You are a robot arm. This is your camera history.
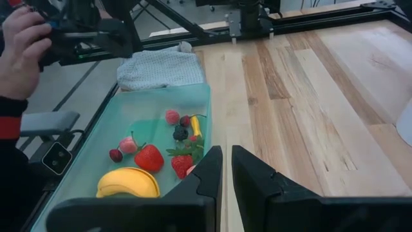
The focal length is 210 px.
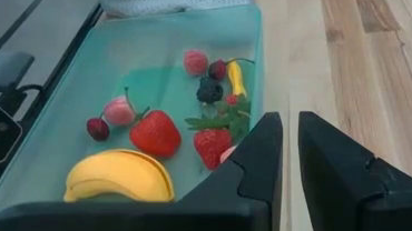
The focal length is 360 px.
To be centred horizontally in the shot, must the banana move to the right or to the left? right
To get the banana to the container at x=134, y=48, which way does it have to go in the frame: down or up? up
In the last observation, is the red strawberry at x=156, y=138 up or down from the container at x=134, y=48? down
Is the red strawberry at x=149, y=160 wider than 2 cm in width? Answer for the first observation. yes
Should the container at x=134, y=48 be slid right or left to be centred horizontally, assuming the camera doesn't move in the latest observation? right
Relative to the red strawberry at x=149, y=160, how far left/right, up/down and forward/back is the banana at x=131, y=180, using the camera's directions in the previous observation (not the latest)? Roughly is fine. left by 2 cm, then down by 2 cm, then back by 3 cm
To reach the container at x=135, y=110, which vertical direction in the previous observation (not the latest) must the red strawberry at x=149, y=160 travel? up
